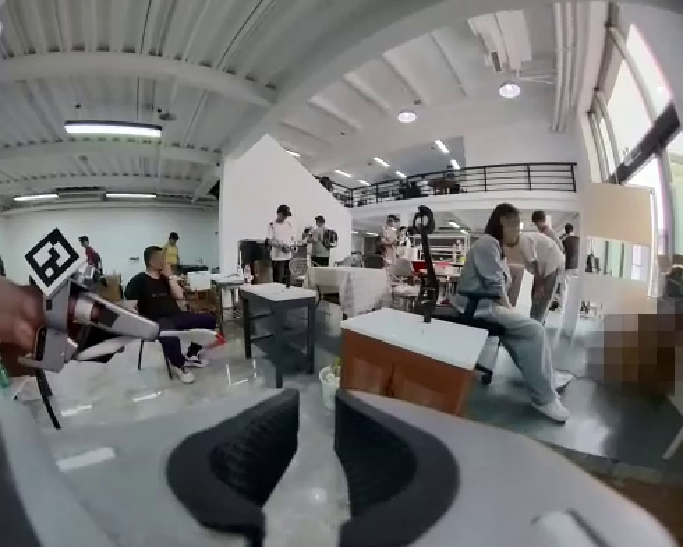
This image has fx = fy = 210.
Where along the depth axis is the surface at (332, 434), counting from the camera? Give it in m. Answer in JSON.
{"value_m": 1.17}
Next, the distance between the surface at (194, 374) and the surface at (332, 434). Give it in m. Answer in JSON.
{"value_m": 1.44}
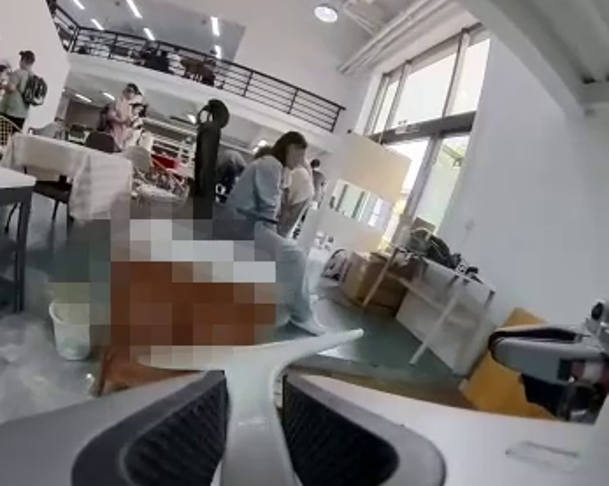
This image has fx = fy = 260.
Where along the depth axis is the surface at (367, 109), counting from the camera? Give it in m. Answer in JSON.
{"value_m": 6.31}
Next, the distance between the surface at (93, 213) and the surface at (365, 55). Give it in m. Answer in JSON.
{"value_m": 7.05}
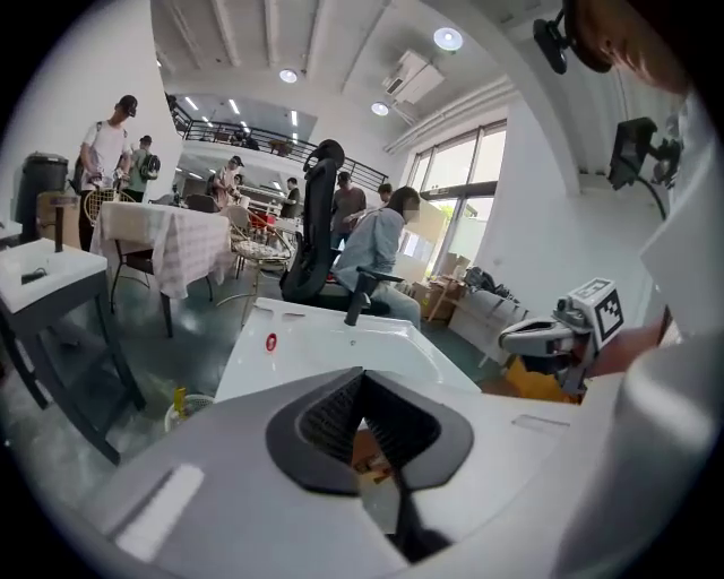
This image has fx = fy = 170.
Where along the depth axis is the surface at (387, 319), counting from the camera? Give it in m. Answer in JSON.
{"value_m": 0.70}
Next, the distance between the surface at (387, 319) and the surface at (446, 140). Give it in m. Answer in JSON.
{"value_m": 6.06}
